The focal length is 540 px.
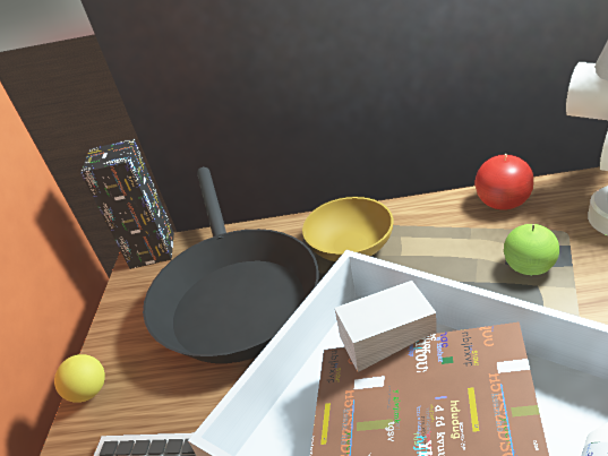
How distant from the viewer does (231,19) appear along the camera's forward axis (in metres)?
0.97

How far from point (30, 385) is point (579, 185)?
2.790 feet

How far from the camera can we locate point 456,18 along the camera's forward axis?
96.9 cm

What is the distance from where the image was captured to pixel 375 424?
1.698ft

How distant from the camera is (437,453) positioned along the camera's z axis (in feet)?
1.55

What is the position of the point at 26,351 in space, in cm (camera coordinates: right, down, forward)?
(-37.5, 16.7, 74.3)

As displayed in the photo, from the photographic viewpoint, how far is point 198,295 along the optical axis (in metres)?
0.79

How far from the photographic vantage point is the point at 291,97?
1058mm

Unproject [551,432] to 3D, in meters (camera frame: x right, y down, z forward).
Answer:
(0.247, 0.204, 0.533)

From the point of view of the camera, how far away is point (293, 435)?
0.58 metres

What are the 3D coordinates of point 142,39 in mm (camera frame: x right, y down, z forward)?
(-290, -339, 987)

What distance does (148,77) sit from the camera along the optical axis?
3.381 feet

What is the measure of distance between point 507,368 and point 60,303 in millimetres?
657

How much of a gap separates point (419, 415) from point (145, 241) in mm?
514

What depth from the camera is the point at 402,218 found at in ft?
2.79
